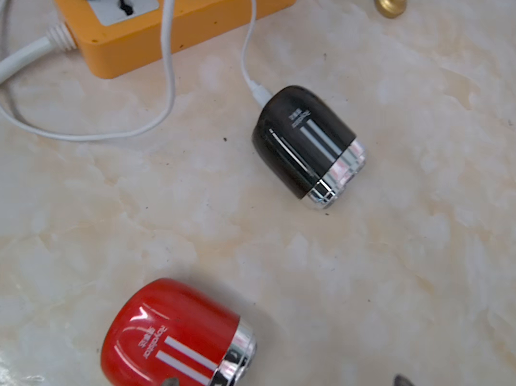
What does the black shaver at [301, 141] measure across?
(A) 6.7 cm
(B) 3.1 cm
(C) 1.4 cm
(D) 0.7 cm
A
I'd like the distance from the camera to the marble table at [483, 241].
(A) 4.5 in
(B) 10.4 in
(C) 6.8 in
B
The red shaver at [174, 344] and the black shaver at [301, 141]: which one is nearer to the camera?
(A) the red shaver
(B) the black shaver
A
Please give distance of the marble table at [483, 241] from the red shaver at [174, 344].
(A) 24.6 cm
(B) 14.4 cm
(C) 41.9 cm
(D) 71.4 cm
A
